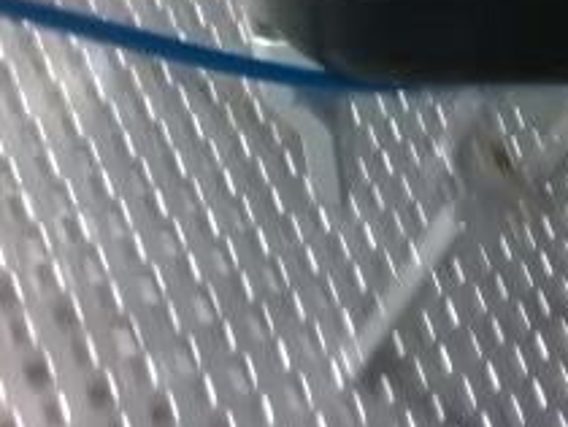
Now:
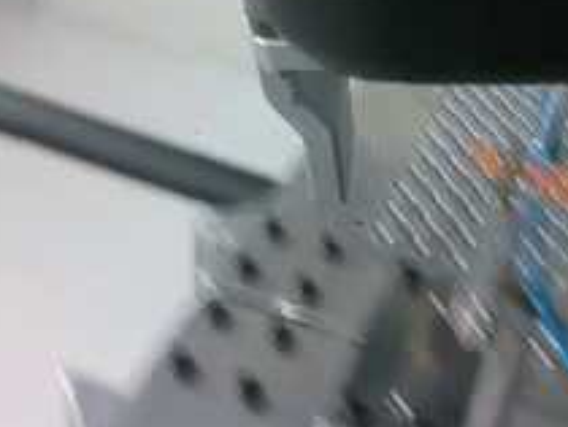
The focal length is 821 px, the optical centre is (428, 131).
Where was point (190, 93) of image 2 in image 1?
out of view
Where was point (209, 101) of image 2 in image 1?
out of view
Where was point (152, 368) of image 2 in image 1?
out of view
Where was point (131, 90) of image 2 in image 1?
out of view
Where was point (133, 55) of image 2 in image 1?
out of view
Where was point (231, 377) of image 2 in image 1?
out of view
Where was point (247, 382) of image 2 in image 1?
out of view
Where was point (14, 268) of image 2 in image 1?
out of view
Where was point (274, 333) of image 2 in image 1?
out of view
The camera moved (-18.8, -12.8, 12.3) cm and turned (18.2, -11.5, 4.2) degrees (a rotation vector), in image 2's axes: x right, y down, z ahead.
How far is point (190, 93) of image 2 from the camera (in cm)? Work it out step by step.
Match in image 1: out of view, so can't triangulate
Depth by eye: about 175.5 cm
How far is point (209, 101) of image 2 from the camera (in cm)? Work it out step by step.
Match in image 1: out of view, so can't triangulate
Depth by eye: about 174.2 cm
